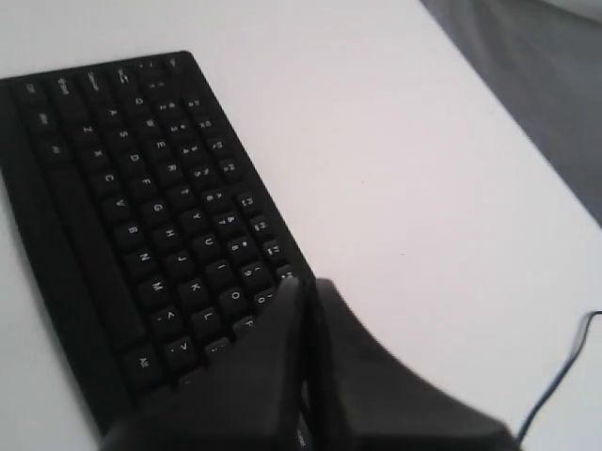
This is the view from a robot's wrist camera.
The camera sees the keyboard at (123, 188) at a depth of 0.290 m.
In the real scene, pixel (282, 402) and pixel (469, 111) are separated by 0.471 m, point to point.
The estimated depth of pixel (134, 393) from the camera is 0.241 m.
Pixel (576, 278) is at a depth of 0.416 m.
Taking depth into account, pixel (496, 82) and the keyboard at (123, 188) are 0.943 m apart.
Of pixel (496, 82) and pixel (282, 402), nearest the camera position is pixel (282, 402).
